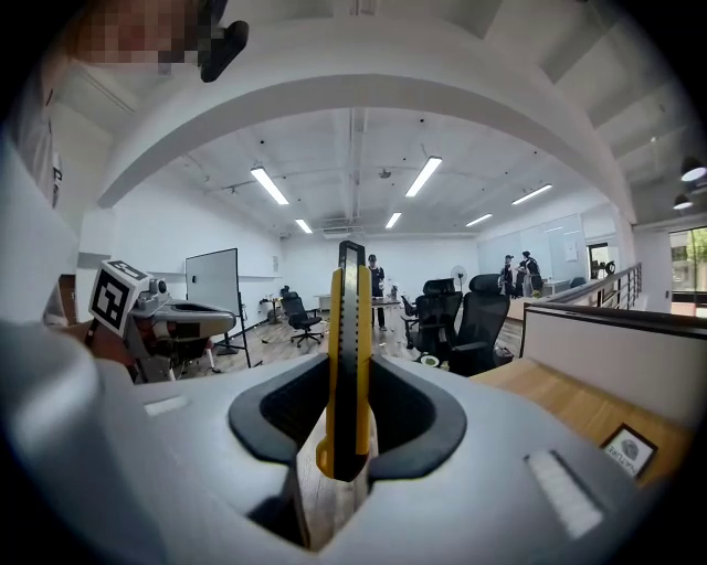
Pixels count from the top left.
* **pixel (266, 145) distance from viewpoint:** 2.19 meters.
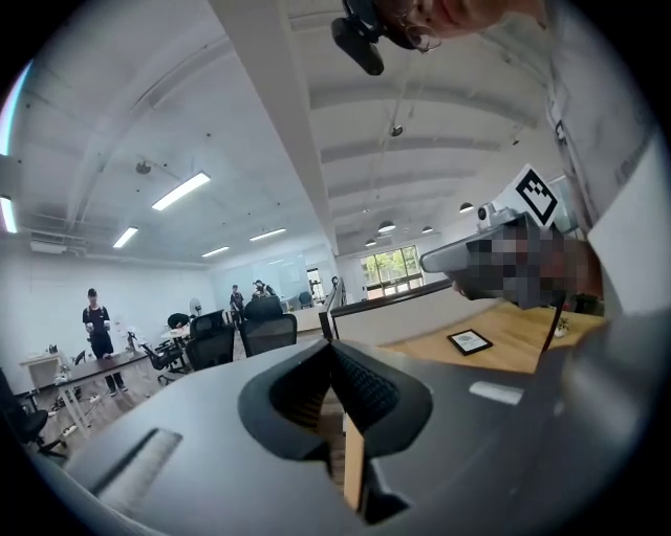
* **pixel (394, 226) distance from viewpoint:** 4.48 meters.
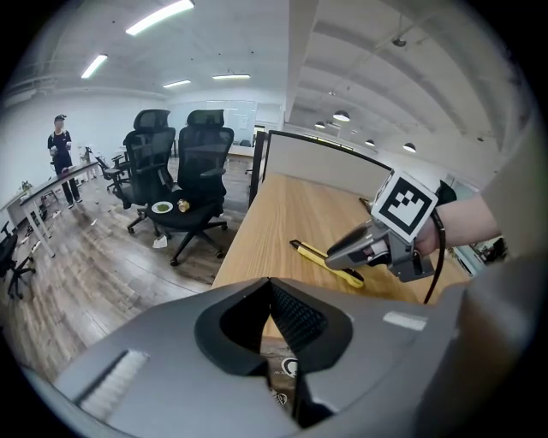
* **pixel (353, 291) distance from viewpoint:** 0.21 meters.
